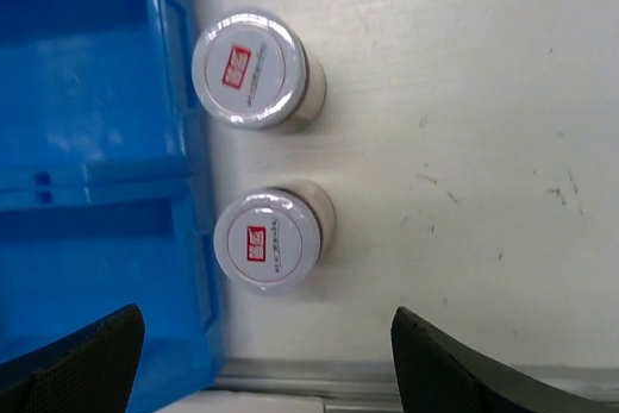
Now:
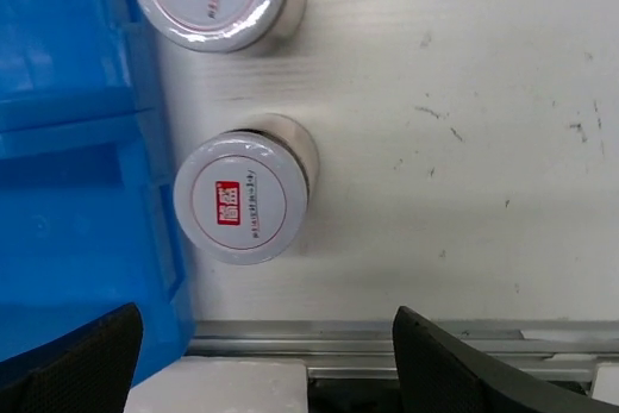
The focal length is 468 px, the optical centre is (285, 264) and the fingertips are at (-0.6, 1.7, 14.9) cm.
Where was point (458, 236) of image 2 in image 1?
[458, 285]
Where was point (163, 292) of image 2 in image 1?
[199, 325]
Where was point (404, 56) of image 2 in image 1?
[405, 134]
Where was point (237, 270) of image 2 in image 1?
[264, 311]
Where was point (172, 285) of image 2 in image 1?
[207, 320]
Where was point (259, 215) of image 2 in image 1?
[280, 254]
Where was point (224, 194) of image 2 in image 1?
[253, 236]
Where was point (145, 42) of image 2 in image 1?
[199, 123]
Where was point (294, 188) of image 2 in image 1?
[309, 234]
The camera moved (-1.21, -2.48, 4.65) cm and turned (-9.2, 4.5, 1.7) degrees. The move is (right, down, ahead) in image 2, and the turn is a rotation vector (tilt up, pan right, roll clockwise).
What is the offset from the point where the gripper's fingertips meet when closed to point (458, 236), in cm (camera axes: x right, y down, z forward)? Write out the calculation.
Match in image 1: (458, 285)
Lens distortion: small
Without the rotation = (458, 285) rotated by (9.2, -4.5, -1.7) degrees = (418, 205)
Parallax in x = 418 - 458 = -40 px
Pixels from centre = 418 - 285 = 133 px
Depth = (focal length * move right - pixels from centre * move ahead) / parallax = (468 * (-1.21) - 133 * 4.65) / (-40) = (-566.28 - 618.45) / (-40) = -1184.73 / (-40) = 29.6 cm
Right of the camera = (x - centre x) * depth / focal length = (458 - 285) * 29.6 / 468 = 10.9 cm
Down from the camera = (y - centre y) * depth / focal length = (236 - 264) * 29.6 / 468 = -1.8 cm
From the fingertips = (right, down, depth) - fingertips = (10.9, -1.8, 29.6) - (-0.6, 1.7, 14.9) = (11.5, -3.5, 14.7) cm
Would closing now pinch that exact spot? no
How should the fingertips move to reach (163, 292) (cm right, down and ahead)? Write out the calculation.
Match in image 1: (199, 325)
Lens distortion: small
Without the rotation = (199, 325) rotated by (9.2, -4.5, -1.7) degrees = (162, 253)
Parallax in y = 253 - 292 = -39 px
Pixels from centre = 253 - 264 = -11 px
Depth = (focal length * move down - pixels from centre * move ahead) / parallax = (468 * (-2.48) - (-11) * 4.65) / (-39) = (-1160.64 - (-51.15)) / (-39) = -1109.49 / (-39) = 28.4 cm
Right of the camera = (x - centre x) * depth / focal length = (163 - 285) * 28.4 / 468 = -7.4 cm
Down from the camera = (y - centre y) * depth / focal length = (292 - 264) * 28.4 / 468 = 1.7 cm
From the fingertips = (right, down, depth) - fingertips = (-7.4, 1.7, 28.4) - (-0.6, 1.7, 14.9) = (-6.8, 0.0, 13.5) cm
Would closing now pinch that exact spot? no
